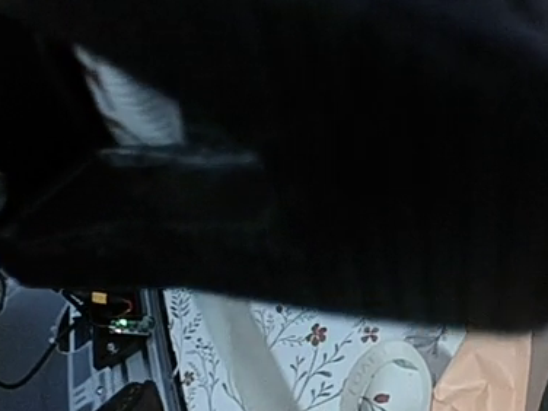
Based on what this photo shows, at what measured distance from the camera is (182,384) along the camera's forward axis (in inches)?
16.73

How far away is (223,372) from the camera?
41.1 centimetres

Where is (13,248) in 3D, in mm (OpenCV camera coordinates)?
(-35, 6, 61)

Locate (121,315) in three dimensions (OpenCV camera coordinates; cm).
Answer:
(-16.1, 11.6, 50.1)

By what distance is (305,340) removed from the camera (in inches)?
15.35

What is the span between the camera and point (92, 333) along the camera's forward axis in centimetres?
53.2

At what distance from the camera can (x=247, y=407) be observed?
0.376 m

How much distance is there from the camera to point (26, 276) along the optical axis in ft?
0.211

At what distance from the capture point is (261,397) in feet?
1.232

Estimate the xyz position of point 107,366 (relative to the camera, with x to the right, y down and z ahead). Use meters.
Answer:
(-0.177, 0.169, 0.486)

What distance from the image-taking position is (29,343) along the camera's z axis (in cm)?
59.8

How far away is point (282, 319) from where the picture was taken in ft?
1.371
